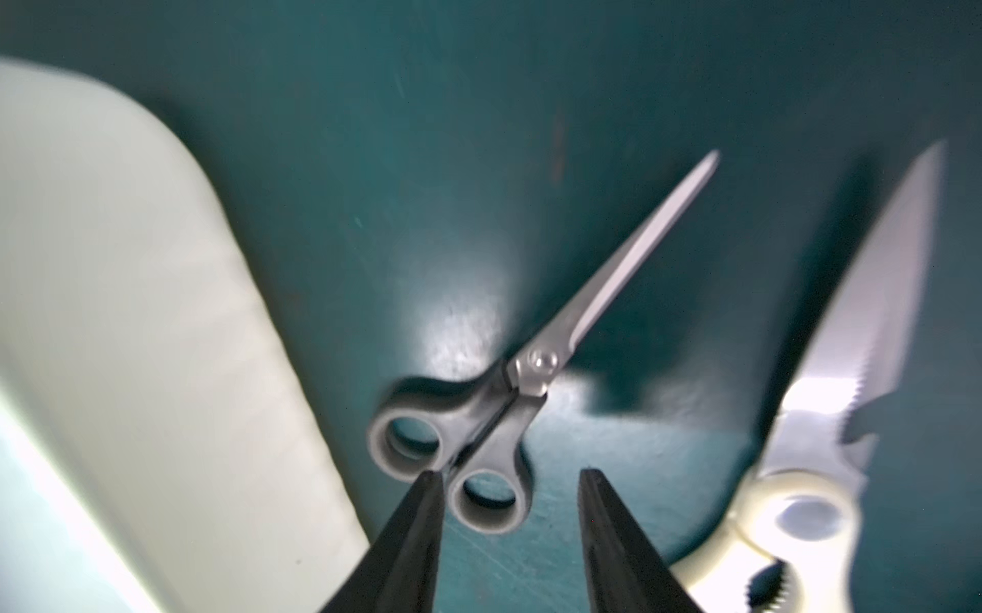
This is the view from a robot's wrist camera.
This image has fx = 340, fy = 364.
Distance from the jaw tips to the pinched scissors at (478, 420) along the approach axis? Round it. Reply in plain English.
Looking down the gripper's axis, the fingertips are behind the pinched scissors at (478, 420) by 3 centimetres.
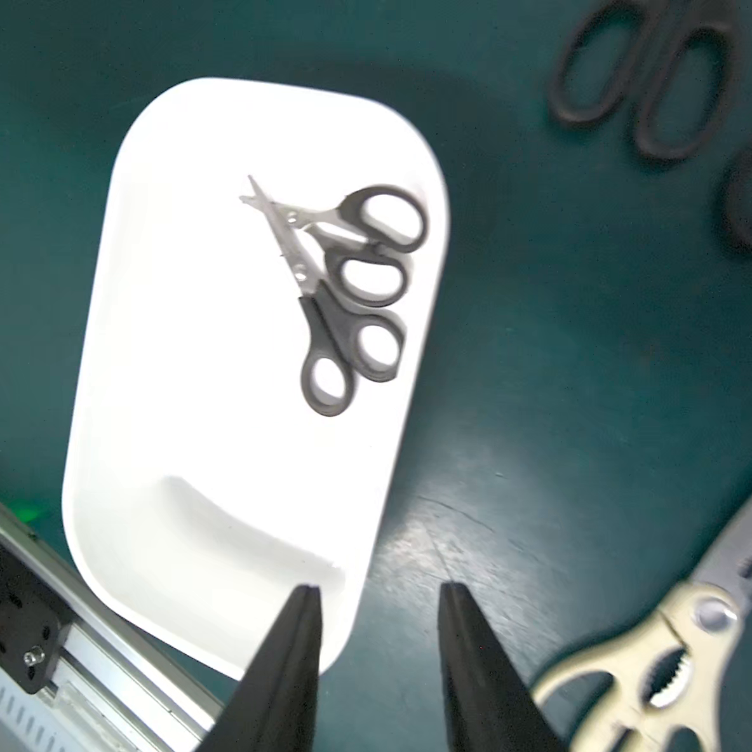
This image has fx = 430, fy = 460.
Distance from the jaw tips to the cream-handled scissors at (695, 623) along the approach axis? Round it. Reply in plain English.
Looking down the gripper's axis, the fingertips are behind the cream-handled scissors at (695, 623) by 7 centimetres.
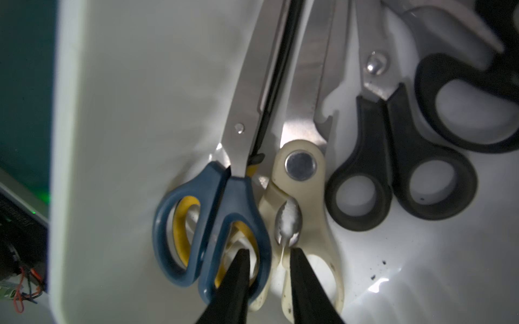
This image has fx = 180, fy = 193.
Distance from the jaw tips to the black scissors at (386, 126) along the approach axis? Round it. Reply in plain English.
Looking down the gripper's axis, the fingertips are behind the black scissors at (386, 126) by 2 centimetres.
